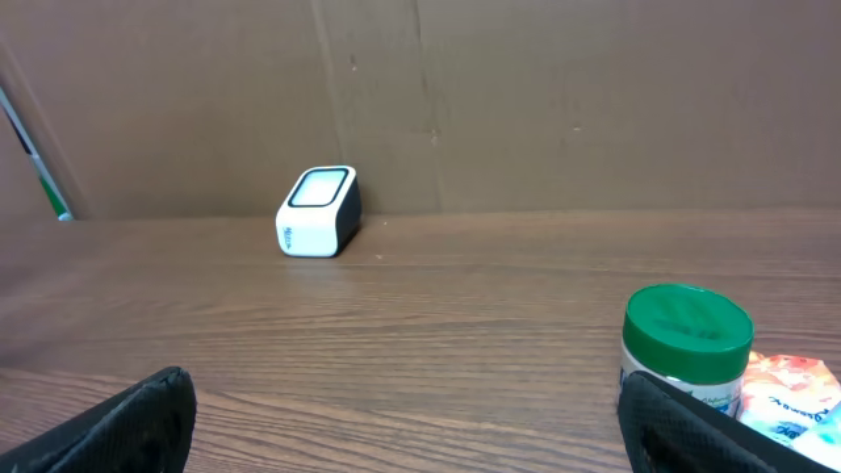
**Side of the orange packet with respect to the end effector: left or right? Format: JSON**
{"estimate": "right"}

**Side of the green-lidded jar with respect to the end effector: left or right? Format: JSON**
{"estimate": "right"}

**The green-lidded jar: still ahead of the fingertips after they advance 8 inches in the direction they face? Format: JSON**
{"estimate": false}

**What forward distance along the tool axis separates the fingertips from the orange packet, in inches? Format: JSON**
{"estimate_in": 4.8}

